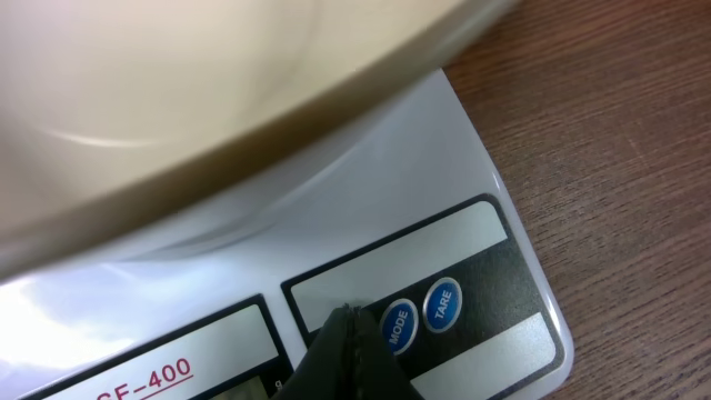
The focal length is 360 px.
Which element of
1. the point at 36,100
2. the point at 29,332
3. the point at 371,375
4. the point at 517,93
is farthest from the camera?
the point at 517,93

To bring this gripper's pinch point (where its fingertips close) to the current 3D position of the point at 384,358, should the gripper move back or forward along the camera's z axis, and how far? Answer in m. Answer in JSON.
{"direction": "back", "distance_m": 0.028}

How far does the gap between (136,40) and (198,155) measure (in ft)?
0.152

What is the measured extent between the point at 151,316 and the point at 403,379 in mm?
67

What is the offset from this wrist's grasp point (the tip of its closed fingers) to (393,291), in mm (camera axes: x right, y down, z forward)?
(11, -9, 5)

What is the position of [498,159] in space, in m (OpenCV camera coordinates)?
(0.053, -0.016, 0.135)

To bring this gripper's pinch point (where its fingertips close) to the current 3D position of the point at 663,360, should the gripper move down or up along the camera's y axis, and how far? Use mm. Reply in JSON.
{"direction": "down", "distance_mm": 21}

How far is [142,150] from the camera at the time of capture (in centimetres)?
10.8

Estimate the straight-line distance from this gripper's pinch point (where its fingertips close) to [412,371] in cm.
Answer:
2.1

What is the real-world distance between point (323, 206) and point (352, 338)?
38 mm

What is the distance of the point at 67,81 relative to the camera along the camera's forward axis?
111 millimetres

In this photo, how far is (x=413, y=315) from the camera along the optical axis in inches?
3.96

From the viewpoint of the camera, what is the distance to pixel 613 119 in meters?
0.145

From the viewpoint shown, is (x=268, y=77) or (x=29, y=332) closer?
(x=29, y=332)

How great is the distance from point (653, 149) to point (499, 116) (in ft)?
0.214

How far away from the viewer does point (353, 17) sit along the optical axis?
132 millimetres

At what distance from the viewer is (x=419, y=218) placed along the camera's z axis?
4.11 inches

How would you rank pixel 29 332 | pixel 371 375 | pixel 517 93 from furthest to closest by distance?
1. pixel 517 93
2. pixel 29 332
3. pixel 371 375

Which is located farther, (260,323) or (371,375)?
(260,323)

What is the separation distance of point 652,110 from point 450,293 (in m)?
0.124

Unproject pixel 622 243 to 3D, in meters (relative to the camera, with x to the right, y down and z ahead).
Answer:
(0.099, 0.016, 0.132)

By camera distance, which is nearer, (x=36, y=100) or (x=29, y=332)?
(x=29, y=332)

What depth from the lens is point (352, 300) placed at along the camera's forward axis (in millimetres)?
98

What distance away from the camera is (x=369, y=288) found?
0.099 meters

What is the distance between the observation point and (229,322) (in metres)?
0.093

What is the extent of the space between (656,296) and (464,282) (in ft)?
0.267

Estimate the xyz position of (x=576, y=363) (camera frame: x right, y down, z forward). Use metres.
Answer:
(0.074, 0.055, 0.120)
